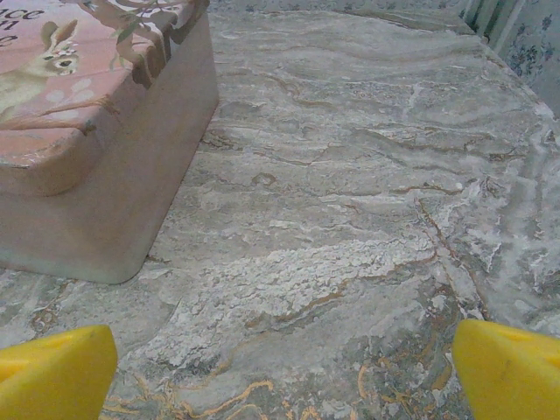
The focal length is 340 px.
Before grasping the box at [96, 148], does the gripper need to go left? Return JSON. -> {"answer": true}
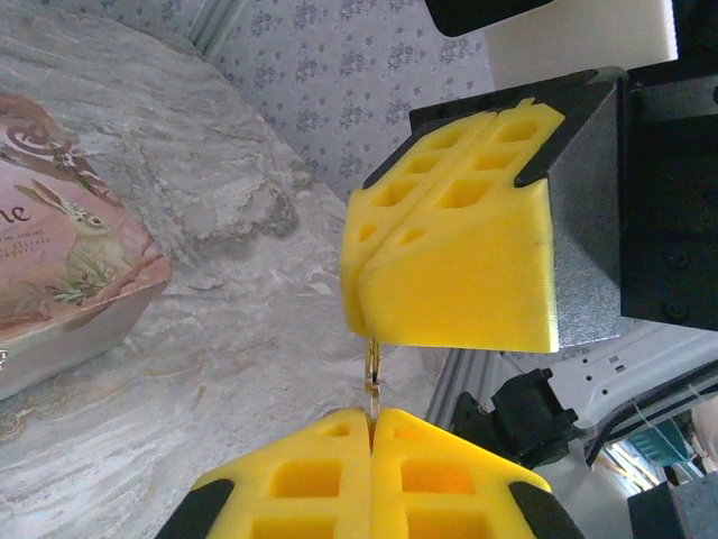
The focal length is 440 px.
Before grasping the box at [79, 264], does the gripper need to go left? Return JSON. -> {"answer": true}
